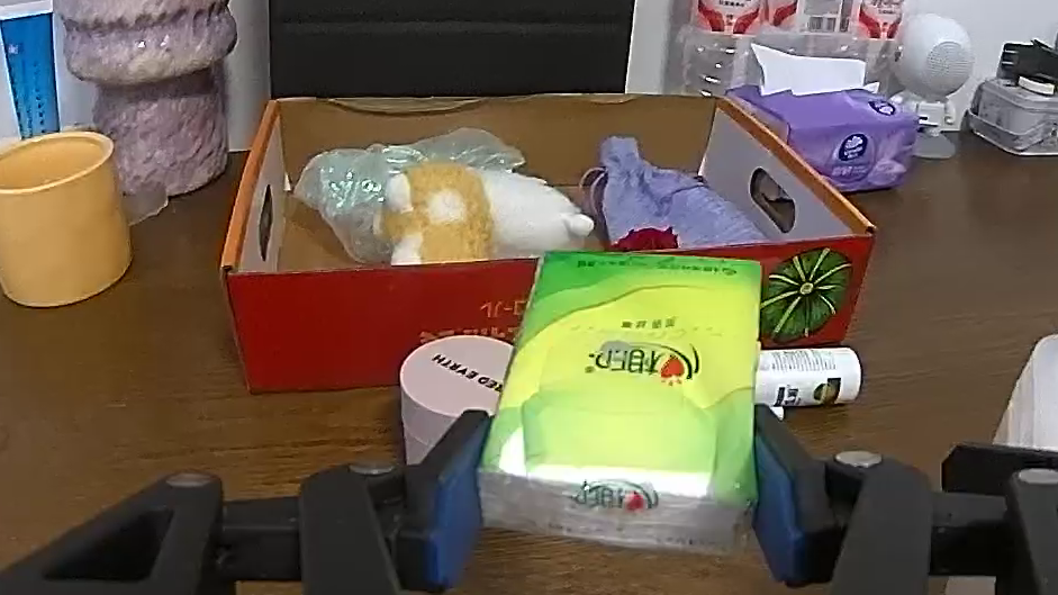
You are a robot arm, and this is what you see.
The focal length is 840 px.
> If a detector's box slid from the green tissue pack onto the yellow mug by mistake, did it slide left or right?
left
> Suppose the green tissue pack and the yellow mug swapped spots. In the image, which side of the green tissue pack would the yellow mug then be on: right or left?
right
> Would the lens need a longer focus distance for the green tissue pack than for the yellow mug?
no
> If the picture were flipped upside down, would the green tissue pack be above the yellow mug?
yes
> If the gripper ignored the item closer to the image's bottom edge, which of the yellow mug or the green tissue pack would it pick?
the yellow mug
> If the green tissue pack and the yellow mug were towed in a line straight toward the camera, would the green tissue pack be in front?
yes
